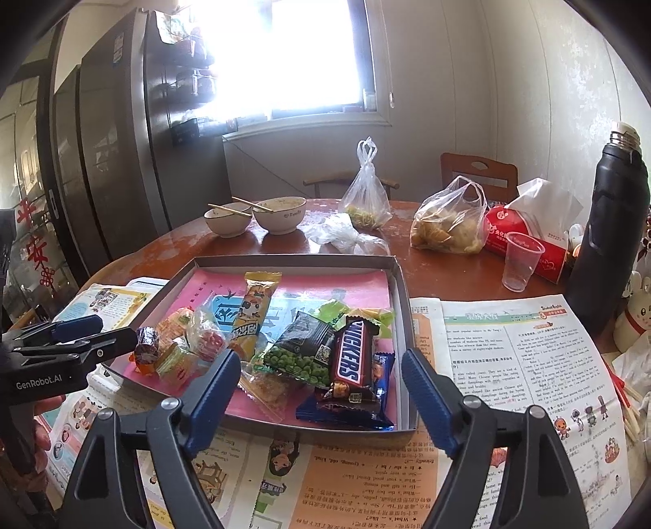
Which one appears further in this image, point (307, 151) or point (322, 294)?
point (307, 151)

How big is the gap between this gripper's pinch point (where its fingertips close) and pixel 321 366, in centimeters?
4.7

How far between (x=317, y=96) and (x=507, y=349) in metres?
1.41

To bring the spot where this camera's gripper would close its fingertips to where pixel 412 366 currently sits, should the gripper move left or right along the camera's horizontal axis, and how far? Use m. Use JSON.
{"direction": "right", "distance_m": 0.036}

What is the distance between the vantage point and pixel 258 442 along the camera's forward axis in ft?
0.53

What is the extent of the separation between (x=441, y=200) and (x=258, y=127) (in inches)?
45.64

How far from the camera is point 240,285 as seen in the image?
0.33 metres

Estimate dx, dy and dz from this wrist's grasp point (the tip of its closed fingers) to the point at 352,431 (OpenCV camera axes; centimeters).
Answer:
(1.7, 5.4, 0.5)

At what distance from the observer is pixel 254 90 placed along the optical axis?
106.1 cm

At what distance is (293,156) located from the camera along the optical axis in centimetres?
120.3

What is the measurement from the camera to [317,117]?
107.3 cm

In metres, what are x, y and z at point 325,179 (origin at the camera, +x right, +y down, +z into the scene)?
(0.014, -0.552, 1.227)

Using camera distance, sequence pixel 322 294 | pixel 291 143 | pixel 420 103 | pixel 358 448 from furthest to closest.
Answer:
pixel 291 143
pixel 420 103
pixel 322 294
pixel 358 448

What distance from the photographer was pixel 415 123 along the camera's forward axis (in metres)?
1.01

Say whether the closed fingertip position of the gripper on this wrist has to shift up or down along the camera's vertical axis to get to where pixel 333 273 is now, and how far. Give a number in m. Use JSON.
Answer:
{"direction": "up", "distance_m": 0.052}

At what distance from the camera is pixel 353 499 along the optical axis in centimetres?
12.3

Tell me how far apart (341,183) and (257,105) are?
68.2 cm

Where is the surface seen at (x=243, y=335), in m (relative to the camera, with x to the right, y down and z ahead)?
(-0.069, 0.045, 0.208)

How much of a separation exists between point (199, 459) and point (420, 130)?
55.24 inches

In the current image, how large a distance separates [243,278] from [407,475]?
1.022 ft

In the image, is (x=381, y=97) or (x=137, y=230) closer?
(x=137, y=230)

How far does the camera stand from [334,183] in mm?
1242

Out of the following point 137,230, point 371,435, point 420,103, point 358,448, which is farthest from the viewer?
point 420,103

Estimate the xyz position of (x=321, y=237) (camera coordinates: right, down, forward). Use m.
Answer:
(-0.003, -0.077, 0.407)

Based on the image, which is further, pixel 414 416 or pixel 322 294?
pixel 322 294

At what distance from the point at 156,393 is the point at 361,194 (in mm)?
474

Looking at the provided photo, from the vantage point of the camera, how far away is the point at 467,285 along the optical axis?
1.029 feet
